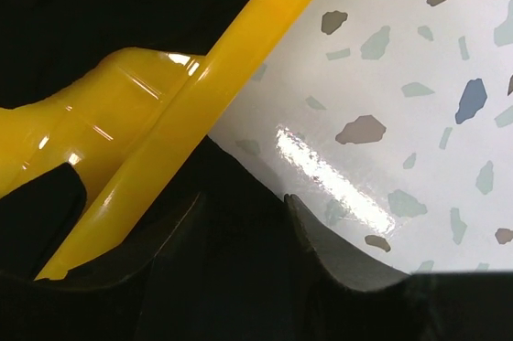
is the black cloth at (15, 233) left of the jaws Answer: Yes
